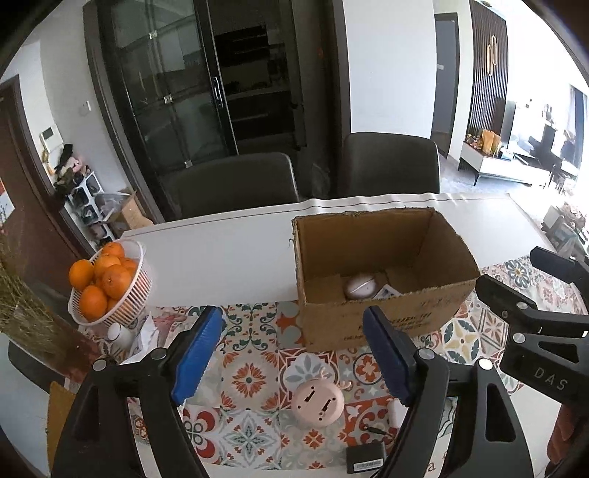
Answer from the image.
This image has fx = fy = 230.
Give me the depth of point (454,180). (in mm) 1970
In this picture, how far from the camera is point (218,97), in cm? 108.5
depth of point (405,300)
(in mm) 216
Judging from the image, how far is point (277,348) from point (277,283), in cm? 13.1
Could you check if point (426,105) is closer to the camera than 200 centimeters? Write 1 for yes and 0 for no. 1
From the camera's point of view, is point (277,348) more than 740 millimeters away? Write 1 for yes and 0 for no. 0
